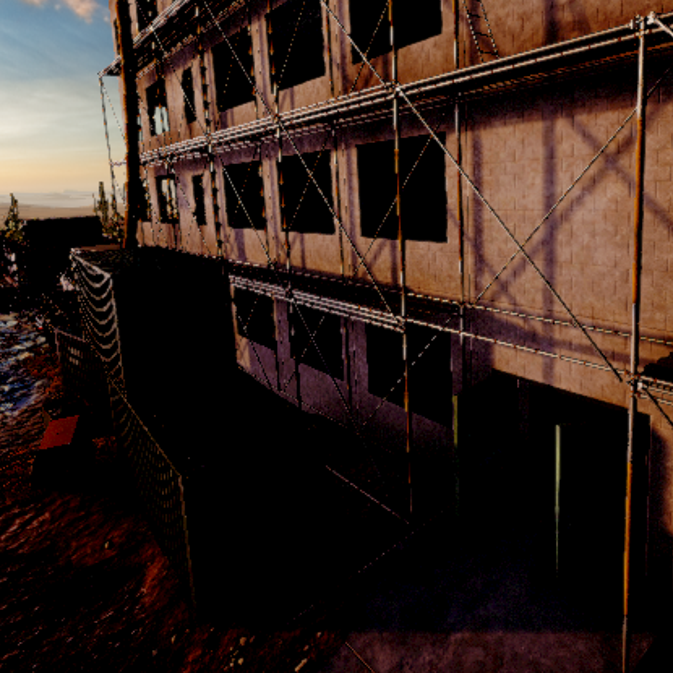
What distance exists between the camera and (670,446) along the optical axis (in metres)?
7.45

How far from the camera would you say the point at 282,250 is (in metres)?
15.8

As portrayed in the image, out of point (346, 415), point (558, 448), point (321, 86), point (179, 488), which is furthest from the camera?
point (346, 415)

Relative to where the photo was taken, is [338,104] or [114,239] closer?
[338,104]

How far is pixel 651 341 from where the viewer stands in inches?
278

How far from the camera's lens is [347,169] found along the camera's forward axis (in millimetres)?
12318

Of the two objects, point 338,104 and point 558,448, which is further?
point 338,104

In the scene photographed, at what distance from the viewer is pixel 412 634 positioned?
27.0 feet

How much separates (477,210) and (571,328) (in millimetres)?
2749

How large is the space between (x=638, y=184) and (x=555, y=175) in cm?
277

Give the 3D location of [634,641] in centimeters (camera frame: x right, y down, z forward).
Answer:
(414, 415, 746)

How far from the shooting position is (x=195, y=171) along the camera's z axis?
66.9 feet

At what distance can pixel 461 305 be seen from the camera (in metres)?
9.88

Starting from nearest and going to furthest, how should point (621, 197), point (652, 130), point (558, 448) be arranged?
point (652, 130), point (621, 197), point (558, 448)

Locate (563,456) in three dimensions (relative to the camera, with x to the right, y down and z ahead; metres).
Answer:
(3.43, 1.77, 7.85)

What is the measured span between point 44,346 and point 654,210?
26959 millimetres

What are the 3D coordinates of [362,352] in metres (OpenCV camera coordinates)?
(0.70, 0.35, 13.46)

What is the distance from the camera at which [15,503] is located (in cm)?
1324

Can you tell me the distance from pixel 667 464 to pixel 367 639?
511 cm

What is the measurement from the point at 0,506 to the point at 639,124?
48.6 ft

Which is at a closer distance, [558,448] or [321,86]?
[558,448]

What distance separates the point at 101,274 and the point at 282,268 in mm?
5441

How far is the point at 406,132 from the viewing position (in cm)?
1040
